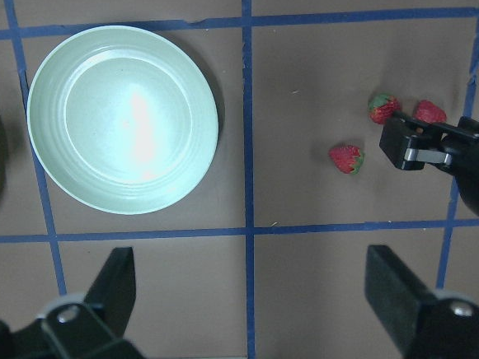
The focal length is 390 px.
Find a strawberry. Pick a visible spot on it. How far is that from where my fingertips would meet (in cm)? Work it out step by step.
Where the fingertips would meet: pixel (249, 253), depth ≈ 15.9 cm
Strawberry: pixel (348, 156), depth ≈ 40.9 cm
Ahead = object depth − fingertip depth = 40.9 − 15.9 = 25.0 cm
Right of the fingertips ≈ 12.2 cm
Down from the fingertips ≈ -4.2 cm
Total distance = √(ahead² + right² + down²) = √(25.0² + 12.2² + (-4.2)²) = 28.1 cm
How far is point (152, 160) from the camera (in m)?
0.43
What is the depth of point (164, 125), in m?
0.42
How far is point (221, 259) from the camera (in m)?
0.48
